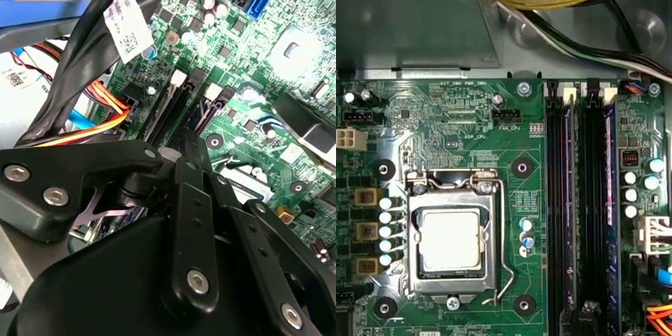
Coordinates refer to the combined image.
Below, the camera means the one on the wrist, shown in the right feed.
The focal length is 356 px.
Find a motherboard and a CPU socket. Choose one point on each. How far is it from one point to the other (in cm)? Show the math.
Motherboard: at (450, 146), depth: about 19.3 cm
CPU socket: at (454, 240), depth: about 18.7 cm
Difference in the image plane: about 5.0 cm
Depth difference = 19.3 - 18.7 = 0.6 cm
Straight-line distance = sqrt(difference in the image plane^2 + depth difference^2) = sqrt(5.0^2 + 0.6^2) = 5.0 cm
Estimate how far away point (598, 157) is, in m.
0.19
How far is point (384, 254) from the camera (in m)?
0.19
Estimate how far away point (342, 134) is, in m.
0.18
